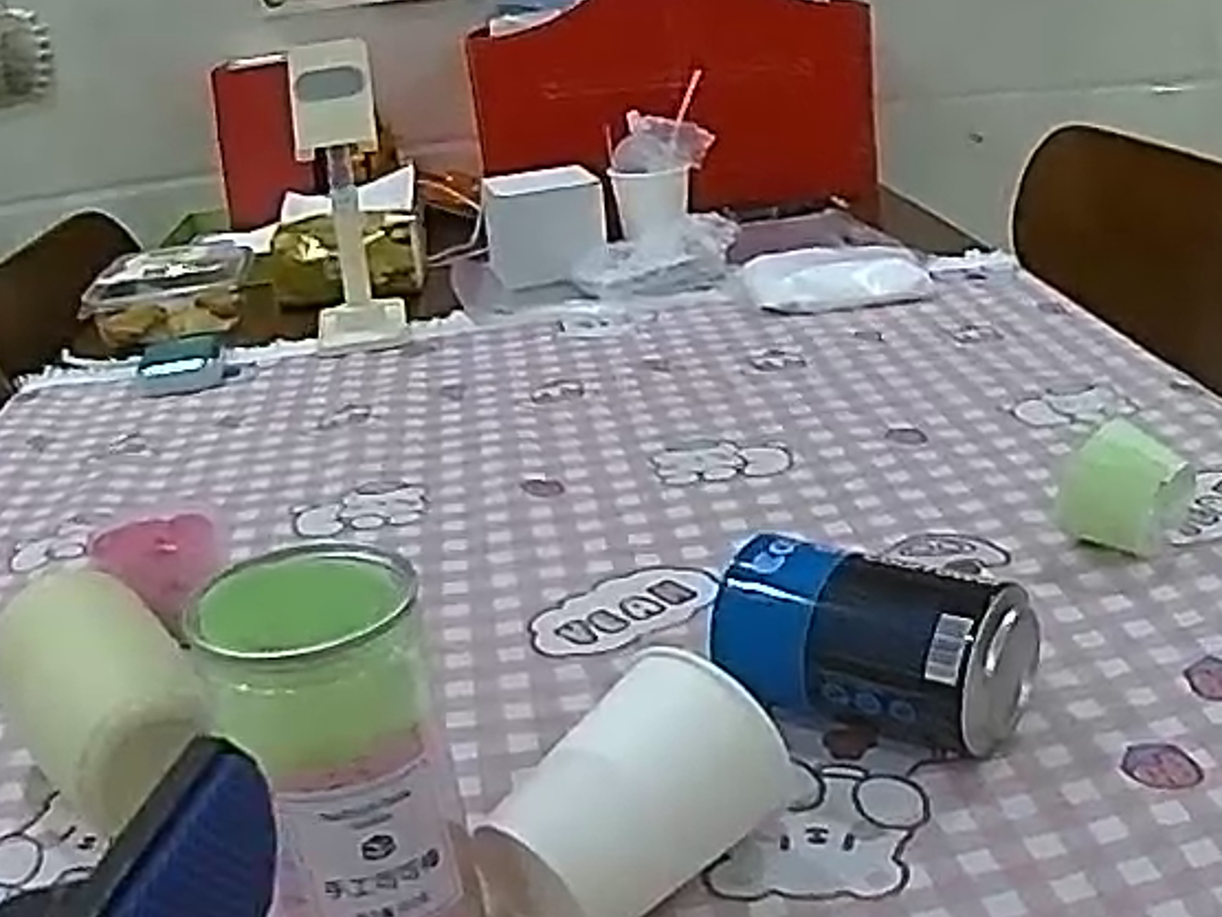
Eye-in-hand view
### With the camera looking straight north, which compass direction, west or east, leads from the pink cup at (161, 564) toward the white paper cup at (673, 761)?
east

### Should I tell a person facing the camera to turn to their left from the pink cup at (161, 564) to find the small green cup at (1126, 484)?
yes

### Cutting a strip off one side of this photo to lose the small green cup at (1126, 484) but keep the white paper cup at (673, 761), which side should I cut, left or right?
right

